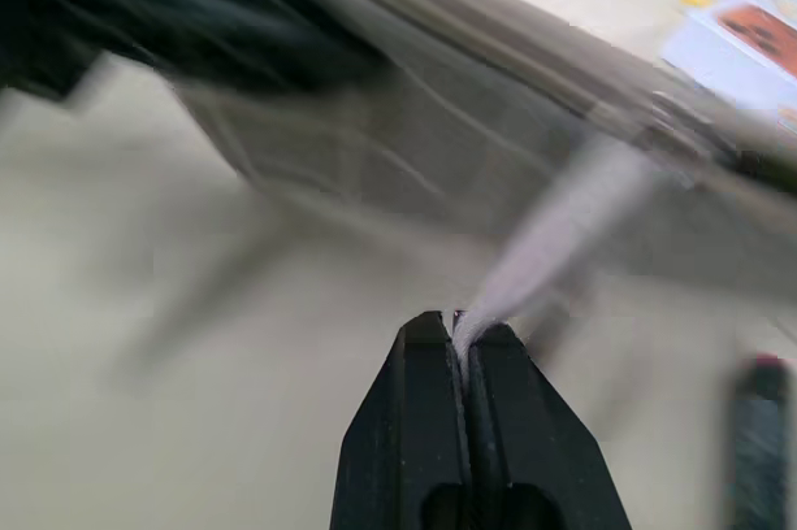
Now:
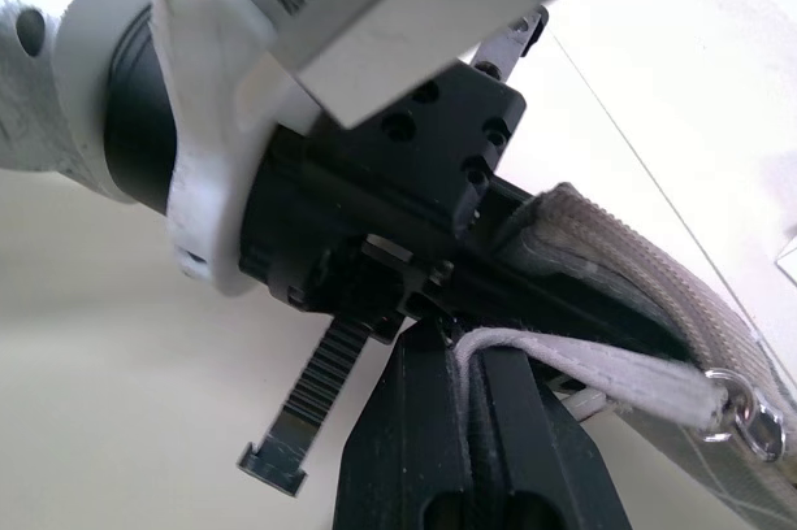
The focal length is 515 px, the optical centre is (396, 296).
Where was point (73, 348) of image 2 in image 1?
out of view
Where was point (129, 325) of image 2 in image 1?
out of view
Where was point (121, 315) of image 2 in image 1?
out of view
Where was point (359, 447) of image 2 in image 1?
on the gripper
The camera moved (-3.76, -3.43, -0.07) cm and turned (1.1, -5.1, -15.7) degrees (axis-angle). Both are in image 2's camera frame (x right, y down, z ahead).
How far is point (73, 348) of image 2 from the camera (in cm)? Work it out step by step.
Same point in image 1: out of view, so can't triangulate
Depth ≈ 14.5 cm
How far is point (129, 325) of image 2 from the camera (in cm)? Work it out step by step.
Same point in image 1: out of view, so can't triangulate
Depth ≈ 15.2 cm
